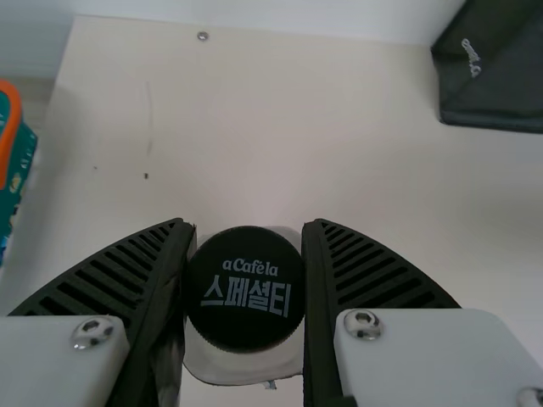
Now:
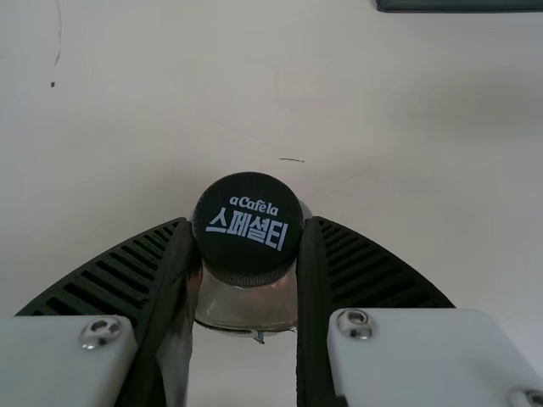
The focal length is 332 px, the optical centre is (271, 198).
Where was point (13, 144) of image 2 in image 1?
[112, 235]
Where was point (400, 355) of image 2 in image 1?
on the gripper
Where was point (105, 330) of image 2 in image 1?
on the gripper
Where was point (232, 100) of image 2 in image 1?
[307, 209]
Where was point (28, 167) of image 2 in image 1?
hidden
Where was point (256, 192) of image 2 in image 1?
moved
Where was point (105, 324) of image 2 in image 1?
on the gripper
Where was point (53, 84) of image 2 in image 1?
[145, 174]
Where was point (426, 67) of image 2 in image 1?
[477, 189]
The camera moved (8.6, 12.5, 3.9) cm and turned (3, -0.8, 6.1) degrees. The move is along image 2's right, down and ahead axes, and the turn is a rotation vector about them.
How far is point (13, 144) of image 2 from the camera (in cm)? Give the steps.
Same point in image 1: (112, 235)
Lens distortion: small
With the camera's turn undone = (112, 235) rotated by (-3, 0.8, -6.1) degrees = (122, 269)
Disparity in y = 269 - 144 = 125 px
Pixels from centre = 269 - 198 = 71 px
Depth = (focal length * move down - pixels from centre * move ahead) / disparity = (332 * 12.5 - 71 * 3.9) / 125 = (4150 - 276.9) / 125 = 3873.1 / 125 = 31.0 cm
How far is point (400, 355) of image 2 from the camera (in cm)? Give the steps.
Same point in image 1: it moves with the camera, so can't triangulate
Depth by eye ~ 6.2 cm
